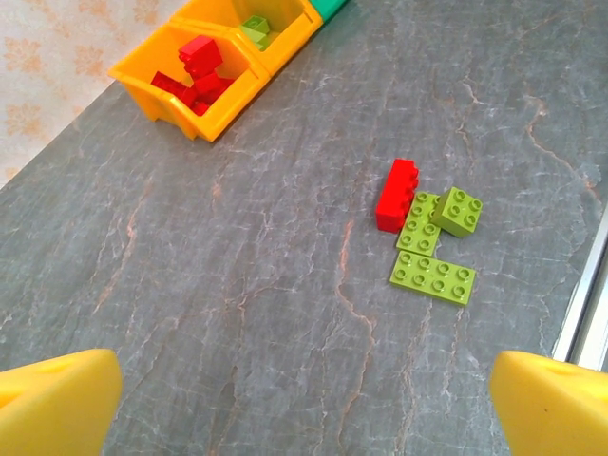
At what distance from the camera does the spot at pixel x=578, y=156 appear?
Approx. 34.6cm
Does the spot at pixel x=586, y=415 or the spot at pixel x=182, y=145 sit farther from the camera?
The spot at pixel x=182, y=145
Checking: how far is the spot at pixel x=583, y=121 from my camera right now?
Approx. 36.3cm
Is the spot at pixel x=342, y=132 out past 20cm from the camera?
Yep
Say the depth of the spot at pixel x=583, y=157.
Approx. 34.4cm
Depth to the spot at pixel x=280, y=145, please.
Approx. 45.2cm
